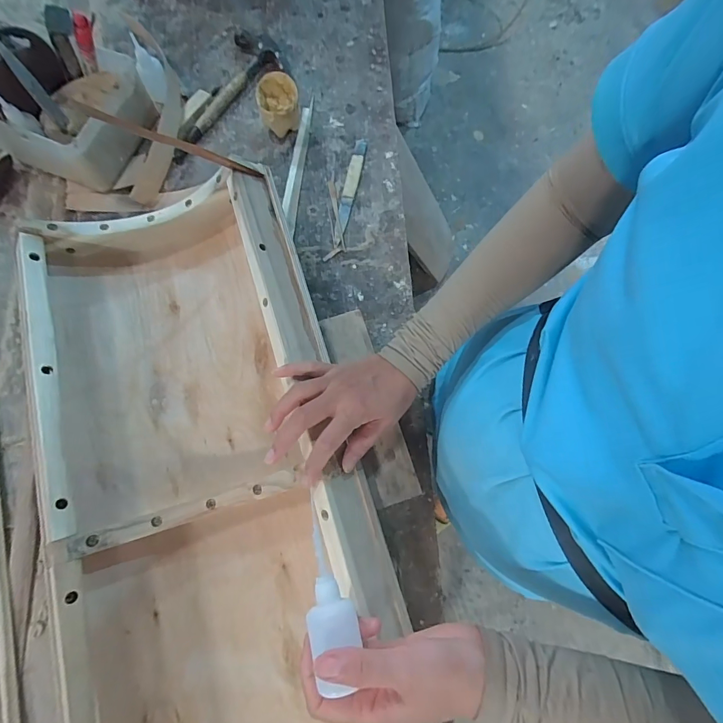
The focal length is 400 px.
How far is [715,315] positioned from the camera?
0.158m

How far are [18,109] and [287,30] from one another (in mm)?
398

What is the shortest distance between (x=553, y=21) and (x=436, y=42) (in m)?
0.765

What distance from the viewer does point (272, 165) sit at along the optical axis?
22.35 inches

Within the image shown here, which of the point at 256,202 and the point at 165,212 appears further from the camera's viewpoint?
the point at 165,212

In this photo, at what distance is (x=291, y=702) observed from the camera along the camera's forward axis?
1.257 feet

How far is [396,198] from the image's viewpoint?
55.1cm

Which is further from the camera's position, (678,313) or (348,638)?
(348,638)

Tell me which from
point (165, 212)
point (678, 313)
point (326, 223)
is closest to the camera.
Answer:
point (678, 313)

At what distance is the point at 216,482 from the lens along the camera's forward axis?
0.436 m

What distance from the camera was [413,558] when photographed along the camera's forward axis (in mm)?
433

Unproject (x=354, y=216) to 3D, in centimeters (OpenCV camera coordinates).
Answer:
(-1.0, -20.0, 54.5)

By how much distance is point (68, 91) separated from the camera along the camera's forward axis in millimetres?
532

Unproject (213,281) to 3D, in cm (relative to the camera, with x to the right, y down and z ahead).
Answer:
(-18.5, -10.0, 49.4)

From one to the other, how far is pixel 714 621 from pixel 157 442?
1.553 ft

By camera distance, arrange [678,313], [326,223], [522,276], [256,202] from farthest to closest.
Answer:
[326,223], [256,202], [522,276], [678,313]

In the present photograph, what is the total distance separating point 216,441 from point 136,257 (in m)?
0.267

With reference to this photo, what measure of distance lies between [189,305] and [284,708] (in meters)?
0.444

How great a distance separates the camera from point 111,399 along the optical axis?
449mm

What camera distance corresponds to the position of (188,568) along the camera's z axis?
41.3 cm

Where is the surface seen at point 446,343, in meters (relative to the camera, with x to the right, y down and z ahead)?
(0.081, -0.017, 0.379)

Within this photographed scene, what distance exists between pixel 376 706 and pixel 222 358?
0.360 meters
